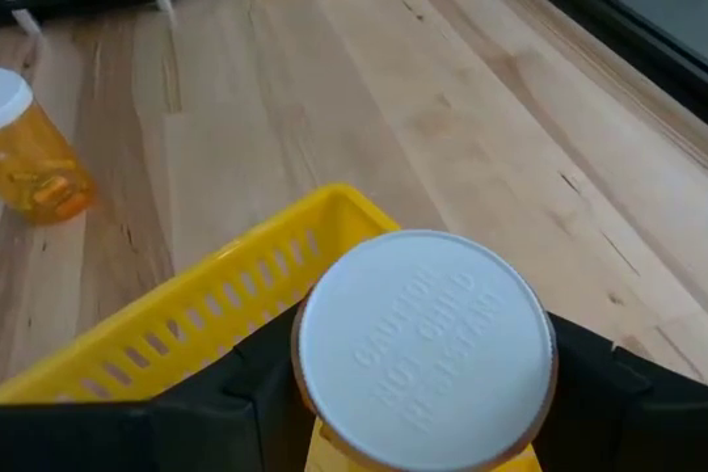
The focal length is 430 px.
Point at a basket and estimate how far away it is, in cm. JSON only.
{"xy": [178, 328], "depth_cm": 14.1}
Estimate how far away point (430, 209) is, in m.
0.224
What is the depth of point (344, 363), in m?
0.066
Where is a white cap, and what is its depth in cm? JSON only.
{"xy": [426, 334], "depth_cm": 6.9}
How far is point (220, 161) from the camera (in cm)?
25.0
